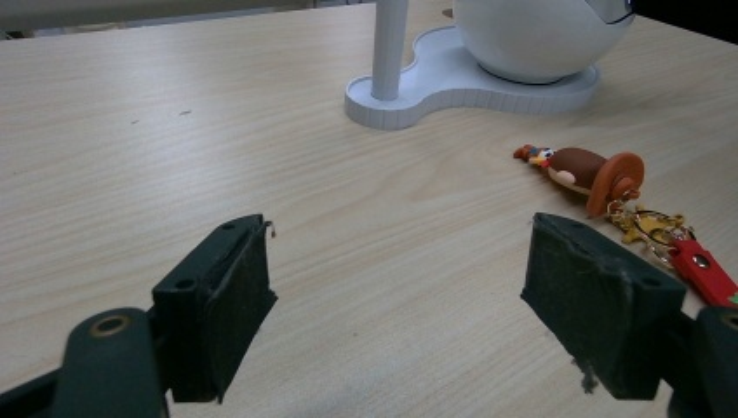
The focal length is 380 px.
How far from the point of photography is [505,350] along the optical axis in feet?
0.488

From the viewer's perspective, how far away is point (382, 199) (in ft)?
0.681

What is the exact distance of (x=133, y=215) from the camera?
0.192 m

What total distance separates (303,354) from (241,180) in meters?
0.112

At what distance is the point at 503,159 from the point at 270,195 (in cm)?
14.9

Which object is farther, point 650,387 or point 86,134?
point 86,134

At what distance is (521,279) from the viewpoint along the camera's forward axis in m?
0.174

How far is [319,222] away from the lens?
193mm

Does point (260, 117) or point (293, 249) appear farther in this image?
point (260, 117)

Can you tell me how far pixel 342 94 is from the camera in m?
0.300

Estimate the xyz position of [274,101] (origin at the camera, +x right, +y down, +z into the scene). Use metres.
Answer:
(-0.071, -0.081, 0.286)

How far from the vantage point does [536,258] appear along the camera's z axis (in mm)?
94

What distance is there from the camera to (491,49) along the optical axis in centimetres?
28.0

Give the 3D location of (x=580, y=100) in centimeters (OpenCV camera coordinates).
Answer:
(17.2, -8.7, 30.1)

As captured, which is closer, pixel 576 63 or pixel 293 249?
pixel 293 249

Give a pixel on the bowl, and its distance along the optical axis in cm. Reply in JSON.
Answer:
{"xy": [540, 33], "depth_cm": 25.2}

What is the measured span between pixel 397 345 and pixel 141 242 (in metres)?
0.129

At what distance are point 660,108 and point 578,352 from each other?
0.340 meters
